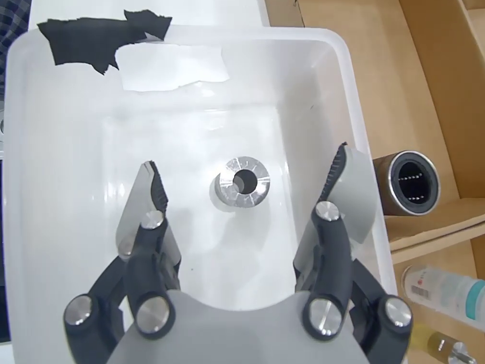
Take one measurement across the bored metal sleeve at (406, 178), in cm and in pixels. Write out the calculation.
True size ≈ 4.9 cm
Endpoints: (401, 152), (415, 215)
Size in the image = √((415 - 401)² + (215 - 152)²) = 65 px
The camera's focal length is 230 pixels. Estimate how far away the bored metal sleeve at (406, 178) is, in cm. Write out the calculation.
Distance from the camera = focal length × true size / size in the image = 230 × 4.9 / 65 = 17.3 cm
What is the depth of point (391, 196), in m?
0.167
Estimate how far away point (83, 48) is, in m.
0.127
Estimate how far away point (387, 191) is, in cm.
16.9
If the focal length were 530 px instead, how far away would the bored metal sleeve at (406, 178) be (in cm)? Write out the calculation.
Distance from the camera = focal length × true size / size in the image = 530 × 4.9 / 65 = 40.0 cm
